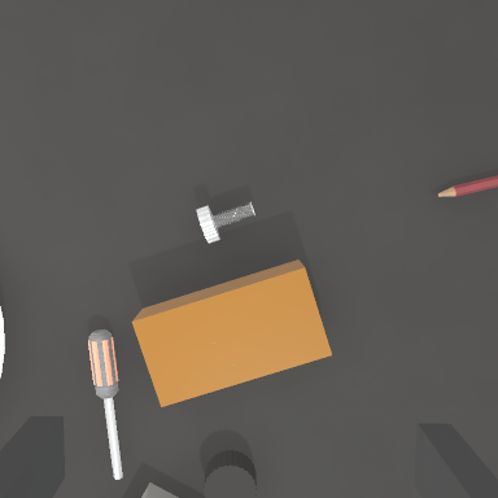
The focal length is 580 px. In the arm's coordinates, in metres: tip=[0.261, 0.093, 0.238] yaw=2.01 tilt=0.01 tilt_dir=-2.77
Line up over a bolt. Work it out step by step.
Bolt: at (221, 219)
Where the gripper would land: (241, 259)
Error right in the image ≈ -0.014 m
Error up in the image ≈ 0.027 m
Image right, in the arm's axes = (cos(yaw), sin(yaw)) = (cos(2.01), sin(2.01)) = (-0.425, 0.905)
Image up, in the arm's axes = (-sin(yaw), cos(yaw)) = (-0.905, -0.425)
Move = error right × image right + error up × image up = -0.014 × (-0.425, 0.905) + 0.027 × (-0.905, -0.425) = (-0.018, -0.024) m
Target = tip + move = (0.261, 0.093) + (-0.018, -0.024) = (0.243, 0.069) m
Distance to move = √((-0.018)² + (-0.024)²) = 0.030 m
Lined up before moving (within 0.02 m)? 0.030 ≥ 0.02, so no
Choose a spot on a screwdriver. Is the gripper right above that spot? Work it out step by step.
Screwdriver: at (106, 387)
Where the gripper would land: (241, 259)
Error right in the image ≈ -0.090 m
Error up in the image ≈ -0.088 m
Image right, in the arm's axes = (cos(yaw), sin(yaw)) = (cos(2.01), sin(2.01)) = (-0.425, 0.905)
Image up, in the arm's axes = (-sin(yaw), cos(yaw)) = (-0.905, -0.425)
Move = error right × image right + error up × image up = -0.090 × (-0.425, 0.905) + (-0.088) × (-0.905, -0.425) = (0.118, -0.044) m
Target = tip + move = (0.261, 0.093) + (0.118, -0.044) = (0.379, 0.049) m
Distance to move = √(0.118² + (-0.044)²) = 0.126 m
Lined up (within 0.02 m)? 0.126 ≥ 0.02, so no
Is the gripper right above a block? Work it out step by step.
Block: at (231, 333)
Where the gripper would land: (241, 259)
Error right in the image ≈ -0.006 m
Error up in the image ≈ -0.043 m
Image right, in the arm's axes = (cos(yaw), sin(yaw)) = (cos(2.01), sin(2.01)) = (-0.425, 0.905)
Image up, in the arm's axes = (-sin(yaw), cos(yaw)) = (-0.905, -0.425)
Move = error right × image right + error up × image up = -0.006 × (-0.425, 0.905) + (-0.043) × (-0.905, -0.425) = (0.041, 0.013) m
Target = tip + move = (0.261, 0.093) + (0.041, 0.013) = (0.302, 0.106) m
Distance to move = √(0.041² + 0.013²) = 0.043 m
Lined up (within 0.02 m)? 0.043 ≥ 0.02, so no
